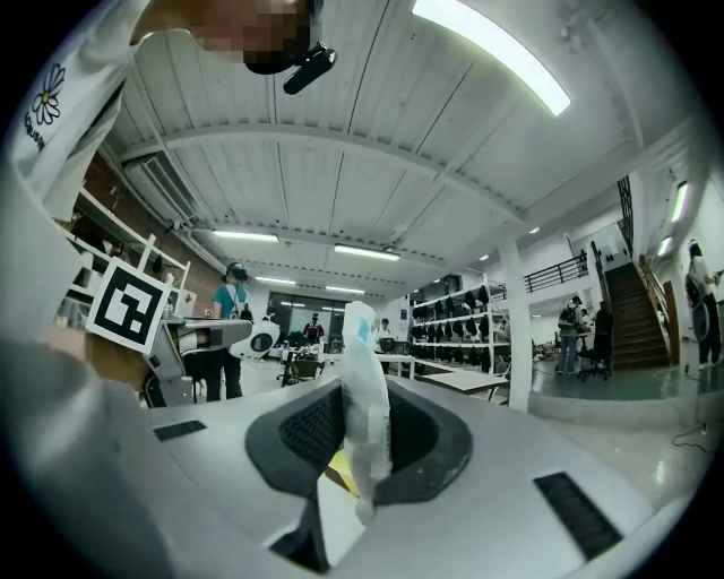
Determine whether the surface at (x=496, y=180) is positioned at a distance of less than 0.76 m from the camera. Nope
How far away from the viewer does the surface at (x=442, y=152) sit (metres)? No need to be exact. 1.4 m
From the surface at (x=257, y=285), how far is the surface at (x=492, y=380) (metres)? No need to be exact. 6.0 m
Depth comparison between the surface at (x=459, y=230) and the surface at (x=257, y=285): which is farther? The surface at (x=257, y=285)
